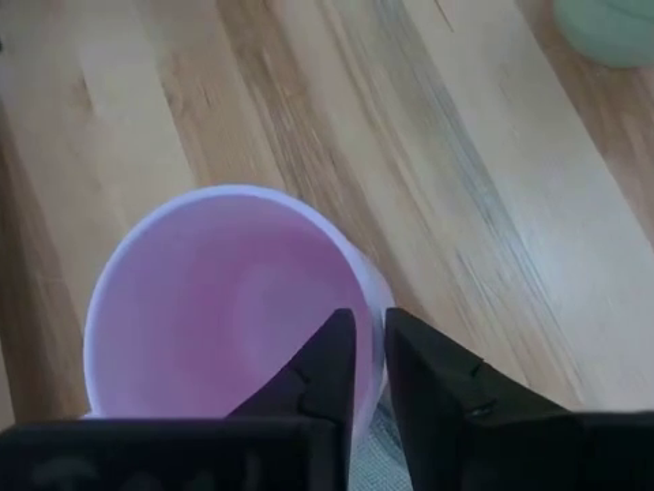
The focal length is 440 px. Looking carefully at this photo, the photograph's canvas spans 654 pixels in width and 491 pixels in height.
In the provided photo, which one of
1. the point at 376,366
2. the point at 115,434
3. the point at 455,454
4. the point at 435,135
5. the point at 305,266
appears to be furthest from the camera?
the point at 435,135

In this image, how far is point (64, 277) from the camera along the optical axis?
24.7cm

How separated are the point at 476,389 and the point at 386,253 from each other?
14.2 cm

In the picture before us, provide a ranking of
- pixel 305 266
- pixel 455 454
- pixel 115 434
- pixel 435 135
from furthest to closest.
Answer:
pixel 435 135 → pixel 305 266 → pixel 455 454 → pixel 115 434

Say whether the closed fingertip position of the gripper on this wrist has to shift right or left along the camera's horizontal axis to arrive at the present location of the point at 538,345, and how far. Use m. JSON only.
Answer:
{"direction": "right", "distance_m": 0.078}

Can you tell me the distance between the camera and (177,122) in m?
0.244

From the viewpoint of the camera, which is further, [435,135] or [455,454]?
[435,135]

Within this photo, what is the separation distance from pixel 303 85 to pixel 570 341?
173 mm

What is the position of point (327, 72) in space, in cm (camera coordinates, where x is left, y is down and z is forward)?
(0.0, -8.8, 22.6)

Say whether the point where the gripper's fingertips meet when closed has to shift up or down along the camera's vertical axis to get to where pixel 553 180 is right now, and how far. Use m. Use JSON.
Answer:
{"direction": "up", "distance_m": 0.047}

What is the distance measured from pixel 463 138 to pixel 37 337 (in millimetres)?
251

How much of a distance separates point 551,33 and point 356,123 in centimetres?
9.7

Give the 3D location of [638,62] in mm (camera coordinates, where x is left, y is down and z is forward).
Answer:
(-129, -76, 182)

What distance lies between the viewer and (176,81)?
0.248m

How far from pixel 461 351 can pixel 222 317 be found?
0.383 feet

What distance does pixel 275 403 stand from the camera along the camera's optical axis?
0.062 metres

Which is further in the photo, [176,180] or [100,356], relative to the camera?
[176,180]

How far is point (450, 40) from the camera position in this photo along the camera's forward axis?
21.3 centimetres

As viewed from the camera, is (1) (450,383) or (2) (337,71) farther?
(2) (337,71)

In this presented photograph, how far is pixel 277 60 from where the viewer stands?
23.4 centimetres

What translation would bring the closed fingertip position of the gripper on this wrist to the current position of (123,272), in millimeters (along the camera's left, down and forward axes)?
(70, -11, 21)

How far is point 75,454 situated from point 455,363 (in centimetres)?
5.7

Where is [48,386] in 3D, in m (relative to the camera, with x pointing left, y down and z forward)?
(0.153, 0.077, 0.239)

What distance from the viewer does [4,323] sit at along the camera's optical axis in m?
0.253

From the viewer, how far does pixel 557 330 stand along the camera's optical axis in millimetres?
183

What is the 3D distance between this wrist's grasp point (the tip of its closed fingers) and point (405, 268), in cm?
9.7

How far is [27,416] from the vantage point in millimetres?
239
